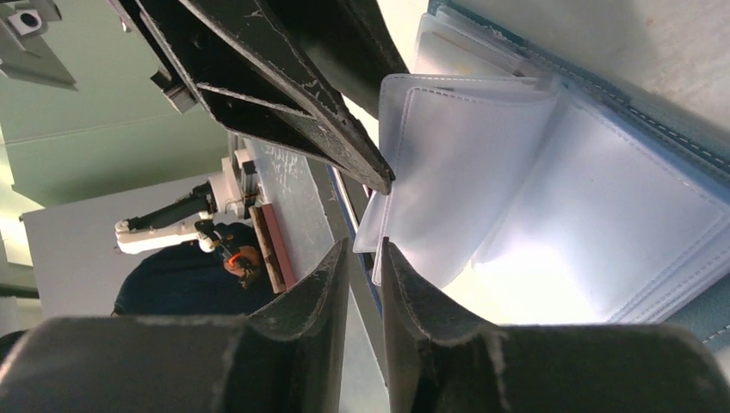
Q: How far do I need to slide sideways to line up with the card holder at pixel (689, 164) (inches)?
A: 3.4 in to the right or so.
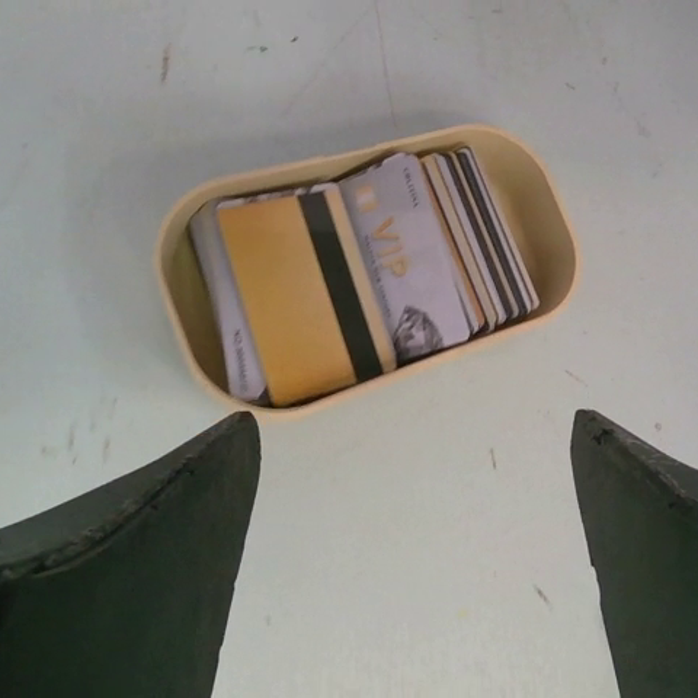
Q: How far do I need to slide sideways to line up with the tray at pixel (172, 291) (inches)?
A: 3.7 in to the left or so.
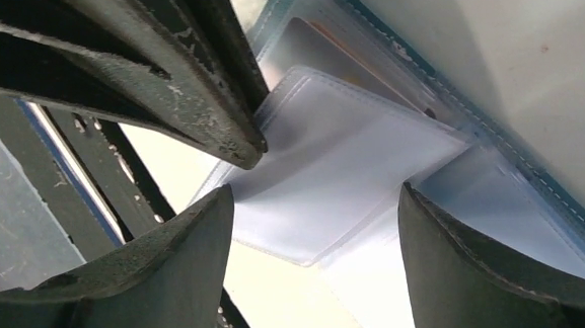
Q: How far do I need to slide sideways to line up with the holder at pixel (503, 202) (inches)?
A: 2.2 in to the right or so.
